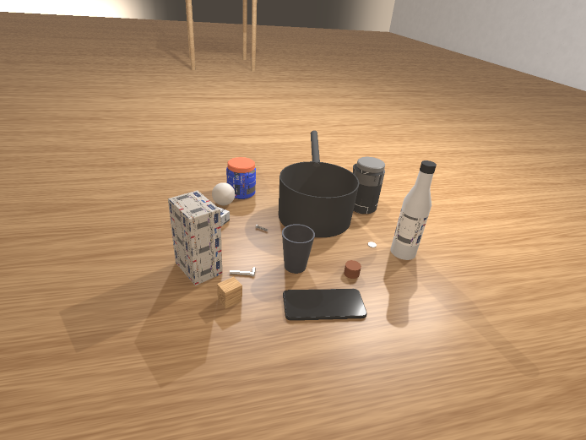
Compare the depth of the jar at (241, 176) and the box at (196, 236). Which is farther? Use a full sentence.
Seen from the camera, of the jar at (241, 176) and the box at (196, 236) the further one is the jar.
Between pixel (229, 198) and pixel (222, 157), what's closest to the camera? Use a full sentence.
Of the two, pixel (229, 198) and pixel (222, 157), the one nearest the camera is pixel (229, 198).
Which has more distance from the camera: pixel (124, 241) or pixel (233, 284)? Use a full sentence.
Between pixel (233, 284) and pixel (124, 241), the object deeper in the scene is pixel (124, 241).
please estimate depth for the cylinder at (352, 269)
Use a full sentence.
From the viewpoint of this photo, the cylinder at (352, 269) is 79.6 cm away.
In this picture, how far from the camera is pixel (303, 315)? Use a full sentence.
From the look of it, pixel (303, 315) is 69.9 cm from the camera.
What's the depth of pixel (430, 325) in this frame? Use a full sentence.
Seen from the camera, pixel (430, 325) lies at a depth of 71.3 cm.
What is the true 3D distance from the jar at (241, 176) to the box at (196, 236)? Use a full sentence.
The segment joining the jar at (241, 176) and the box at (196, 236) has a length of 35.0 cm.
